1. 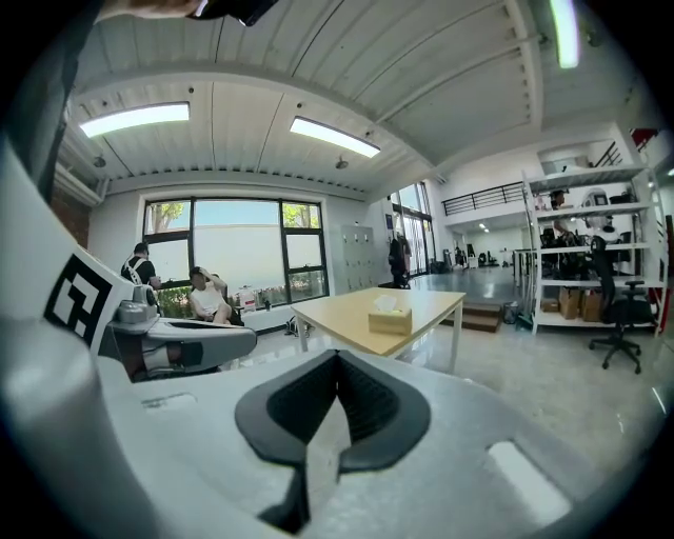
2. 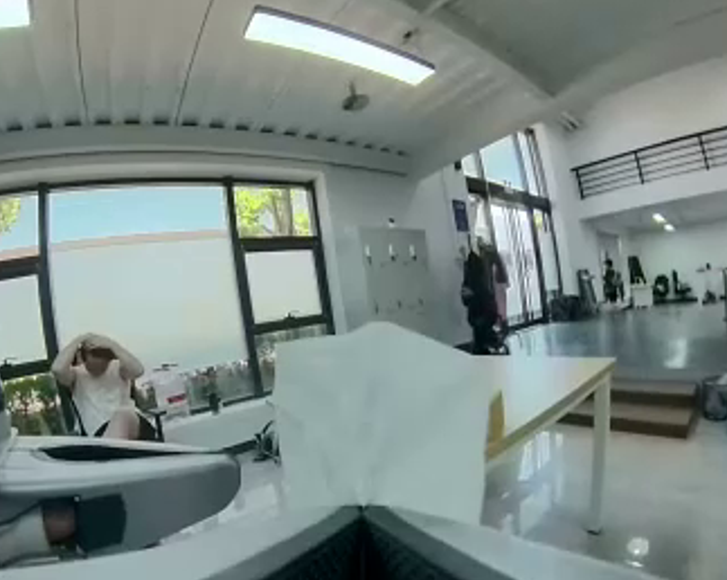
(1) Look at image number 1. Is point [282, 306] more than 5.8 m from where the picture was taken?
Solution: nope
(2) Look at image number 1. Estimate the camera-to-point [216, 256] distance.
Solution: roughly 2.31 m
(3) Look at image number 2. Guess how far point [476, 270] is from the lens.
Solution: roughly 3.73 m
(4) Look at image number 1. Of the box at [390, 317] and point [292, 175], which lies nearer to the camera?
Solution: the box at [390, 317]
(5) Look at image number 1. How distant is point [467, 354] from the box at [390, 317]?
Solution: roughly 1.51 m
